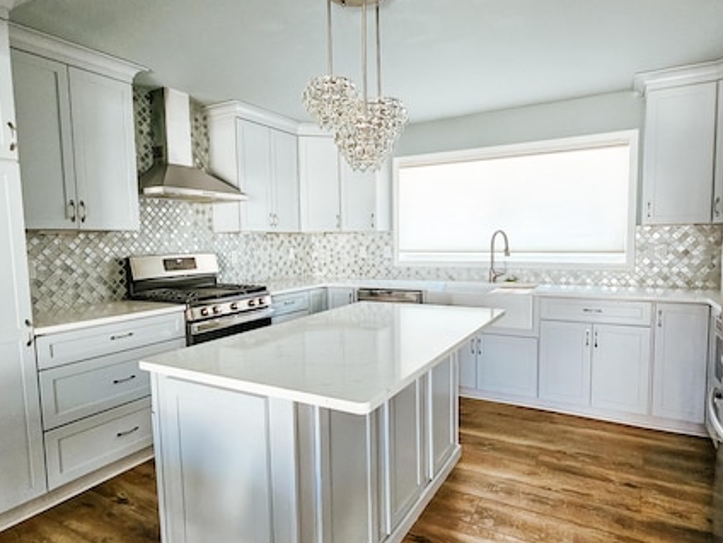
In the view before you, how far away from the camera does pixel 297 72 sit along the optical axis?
2.97 m

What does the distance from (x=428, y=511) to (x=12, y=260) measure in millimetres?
2223

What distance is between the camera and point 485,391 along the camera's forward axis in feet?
11.6

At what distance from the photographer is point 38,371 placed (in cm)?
209

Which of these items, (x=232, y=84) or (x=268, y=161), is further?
(x=268, y=161)

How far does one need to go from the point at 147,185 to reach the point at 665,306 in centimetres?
354

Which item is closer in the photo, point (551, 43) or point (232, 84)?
point (551, 43)

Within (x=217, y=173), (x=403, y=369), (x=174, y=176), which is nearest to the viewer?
(x=403, y=369)

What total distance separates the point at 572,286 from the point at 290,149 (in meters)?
2.76

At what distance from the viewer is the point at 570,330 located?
3.18 m

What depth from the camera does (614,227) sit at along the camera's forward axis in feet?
11.4

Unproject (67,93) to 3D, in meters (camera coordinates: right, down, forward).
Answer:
(-1.67, -1.01, 2.55)

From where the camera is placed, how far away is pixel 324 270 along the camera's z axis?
4872 millimetres

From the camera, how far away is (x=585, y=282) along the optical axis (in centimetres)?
359

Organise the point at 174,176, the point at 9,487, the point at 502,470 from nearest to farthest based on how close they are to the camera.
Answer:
the point at 9,487
the point at 502,470
the point at 174,176

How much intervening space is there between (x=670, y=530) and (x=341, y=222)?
327cm

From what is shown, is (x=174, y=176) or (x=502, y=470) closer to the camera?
(x=502, y=470)

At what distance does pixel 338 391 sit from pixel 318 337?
0.73 m

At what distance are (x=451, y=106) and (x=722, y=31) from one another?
1773mm

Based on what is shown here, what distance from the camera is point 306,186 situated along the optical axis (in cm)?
431

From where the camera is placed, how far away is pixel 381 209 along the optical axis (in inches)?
171

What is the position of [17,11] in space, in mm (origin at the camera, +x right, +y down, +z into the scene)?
(-1628, -1230, 2130)

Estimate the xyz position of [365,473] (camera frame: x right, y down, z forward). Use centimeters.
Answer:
(2, 72, 157)
